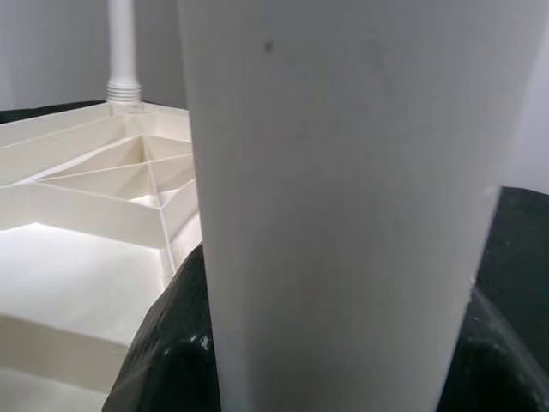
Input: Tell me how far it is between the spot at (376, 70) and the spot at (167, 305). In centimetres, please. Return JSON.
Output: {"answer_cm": 5.1}
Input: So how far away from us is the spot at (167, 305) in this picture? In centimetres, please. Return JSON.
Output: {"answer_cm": 6.2}
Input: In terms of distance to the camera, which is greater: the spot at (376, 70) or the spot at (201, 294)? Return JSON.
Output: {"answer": "spot at (201, 294)"}
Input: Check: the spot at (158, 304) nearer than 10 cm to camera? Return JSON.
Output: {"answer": true}
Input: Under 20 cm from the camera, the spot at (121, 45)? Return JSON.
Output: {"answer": false}
